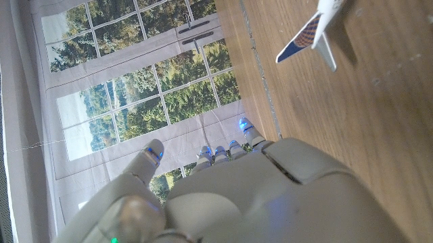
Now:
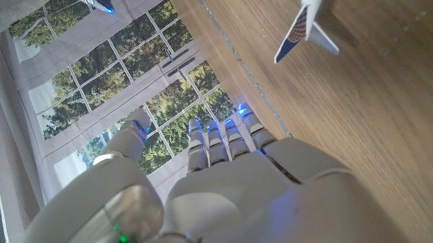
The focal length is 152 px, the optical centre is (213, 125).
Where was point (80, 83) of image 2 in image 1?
[94, 25]
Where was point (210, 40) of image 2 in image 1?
[231, 19]
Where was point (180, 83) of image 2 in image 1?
[193, 55]
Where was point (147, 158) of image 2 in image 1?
[144, 119]
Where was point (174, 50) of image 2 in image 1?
[195, 19]
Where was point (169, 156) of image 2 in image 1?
[165, 123]
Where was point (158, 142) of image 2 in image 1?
[158, 107]
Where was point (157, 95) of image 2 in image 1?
[167, 60]
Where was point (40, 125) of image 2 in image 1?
[48, 56]
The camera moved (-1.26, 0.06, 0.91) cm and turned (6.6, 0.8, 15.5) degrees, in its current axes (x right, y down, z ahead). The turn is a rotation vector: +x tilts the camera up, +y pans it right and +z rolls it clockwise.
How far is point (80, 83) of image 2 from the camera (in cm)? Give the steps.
In image 1: (94, 25)
Lens distortion: small, but non-square pixels can throw off triangulation
Depth by eye ≈ 62.0 cm
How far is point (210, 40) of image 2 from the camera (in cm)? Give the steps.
In image 1: (231, 19)
Lens distortion: small, but non-square pixels can throw off triangulation
Depth by eye ≈ 42.3 cm
